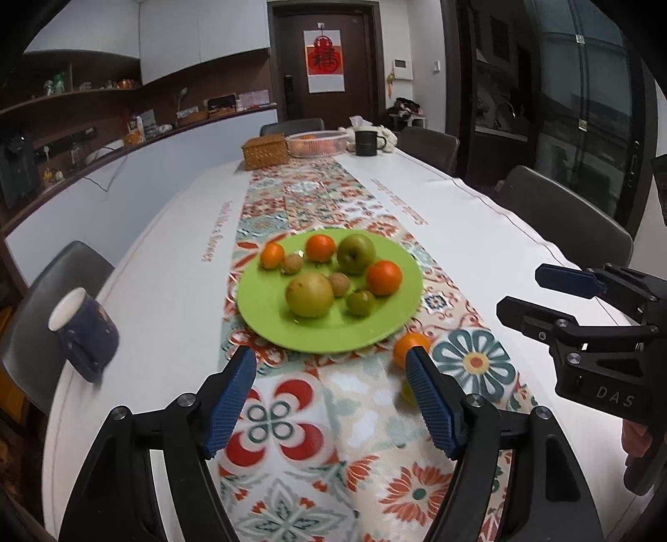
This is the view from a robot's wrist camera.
Euclidean the patterned table runner at [292, 421]–point [248, 120]: 2010 millimetres.
range to the patterned table runner at [292, 421]: 191 millimetres.
point [353, 102] range from camera: 2004 millimetres.
distance camera to point [343, 192]: 572 millimetres.
point [289, 289] camera distance: 251 millimetres.
point [284, 113] z distance from camera: 1863 millimetres.
true distance point [521, 334] to point [353, 102]: 2516 millimetres.
lens-to-point [129, 323] distance: 286 millimetres.
